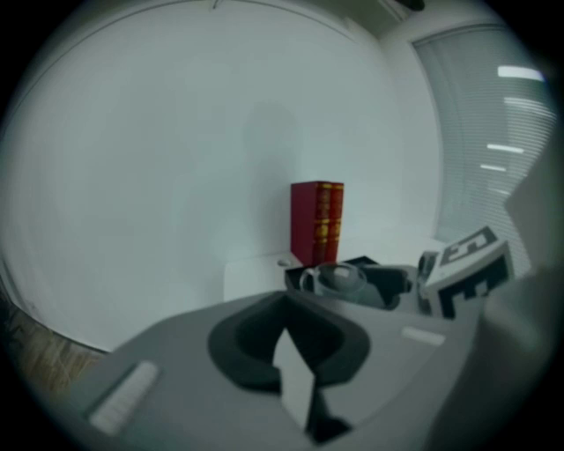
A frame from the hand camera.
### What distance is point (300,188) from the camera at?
39.3 centimetres.

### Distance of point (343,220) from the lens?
60.0 centimetres.

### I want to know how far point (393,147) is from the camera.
62.6 centimetres.

